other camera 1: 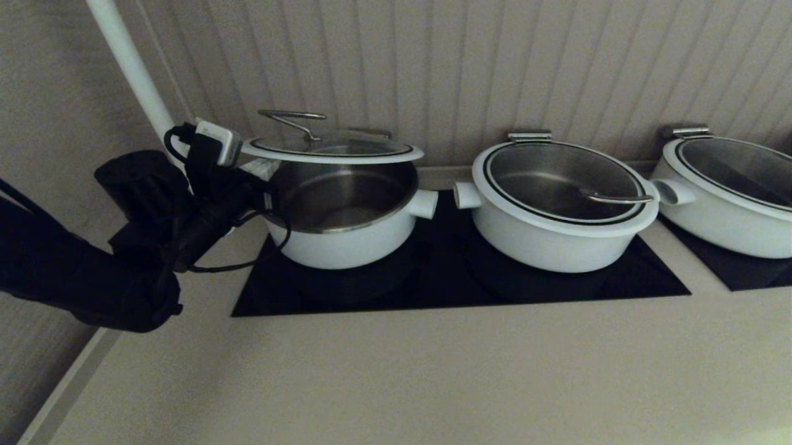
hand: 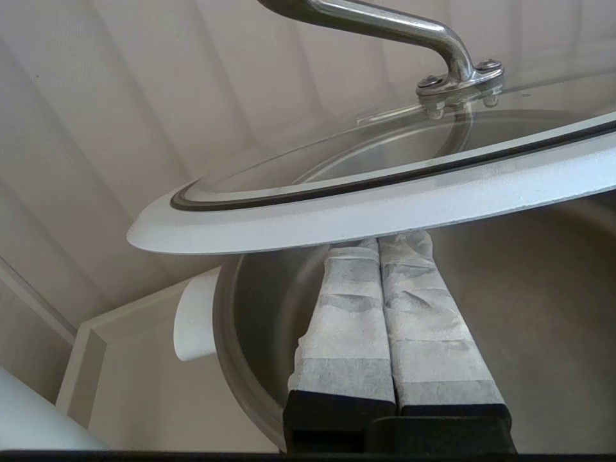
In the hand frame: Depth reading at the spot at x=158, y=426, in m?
Around 0.367 metres.
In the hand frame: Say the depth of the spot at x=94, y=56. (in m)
Around 0.360 metres.
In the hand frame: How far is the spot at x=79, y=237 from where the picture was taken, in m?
Around 0.442 metres.
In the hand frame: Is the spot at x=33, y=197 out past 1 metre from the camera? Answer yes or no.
No.
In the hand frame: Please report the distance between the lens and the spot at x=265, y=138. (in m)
Around 0.428 metres.
